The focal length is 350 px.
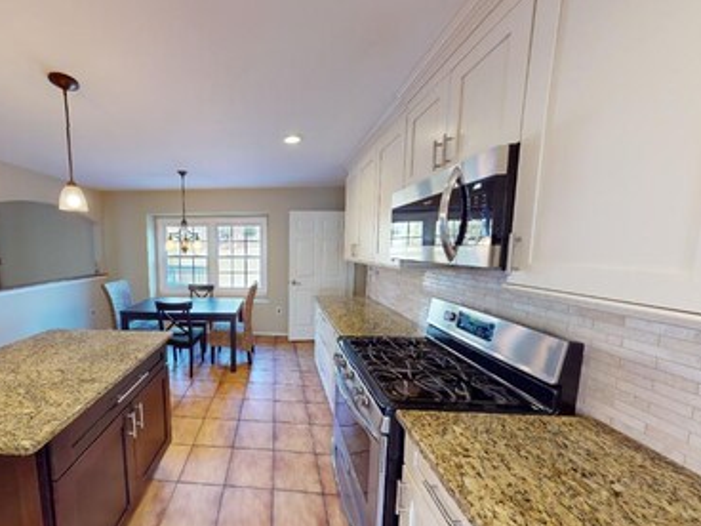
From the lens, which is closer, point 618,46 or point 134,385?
point 618,46

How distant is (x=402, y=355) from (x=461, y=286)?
0.55m

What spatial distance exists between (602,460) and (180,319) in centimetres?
339

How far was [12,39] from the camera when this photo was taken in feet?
3.81

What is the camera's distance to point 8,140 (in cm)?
221

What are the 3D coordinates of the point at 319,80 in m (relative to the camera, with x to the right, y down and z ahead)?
(-0.24, -0.98, 1.93)

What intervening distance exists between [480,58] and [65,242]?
556cm

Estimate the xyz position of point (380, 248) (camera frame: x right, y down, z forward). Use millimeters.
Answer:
(110, -97, 2697)

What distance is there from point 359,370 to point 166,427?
1397 millimetres

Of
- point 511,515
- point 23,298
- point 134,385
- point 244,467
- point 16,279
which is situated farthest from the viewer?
point 16,279

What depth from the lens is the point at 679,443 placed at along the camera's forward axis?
1.18m

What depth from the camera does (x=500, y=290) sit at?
1.84 metres

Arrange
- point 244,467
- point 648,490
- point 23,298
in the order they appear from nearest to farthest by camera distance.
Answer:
point 648,490 < point 244,467 < point 23,298

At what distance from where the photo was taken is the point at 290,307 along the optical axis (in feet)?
16.3

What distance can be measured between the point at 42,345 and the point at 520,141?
239 cm

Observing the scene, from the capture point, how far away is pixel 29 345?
1.52 meters

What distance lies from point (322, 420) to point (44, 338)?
2147mm

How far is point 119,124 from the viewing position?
2124 millimetres

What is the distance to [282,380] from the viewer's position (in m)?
3.56

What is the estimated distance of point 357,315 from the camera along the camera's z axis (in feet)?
9.66

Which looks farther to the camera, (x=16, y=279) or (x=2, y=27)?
(x=16, y=279)

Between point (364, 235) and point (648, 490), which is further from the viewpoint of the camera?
point (364, 235)

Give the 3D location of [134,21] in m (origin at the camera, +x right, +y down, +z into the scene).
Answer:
(-0.88, -0.96, 1.21)
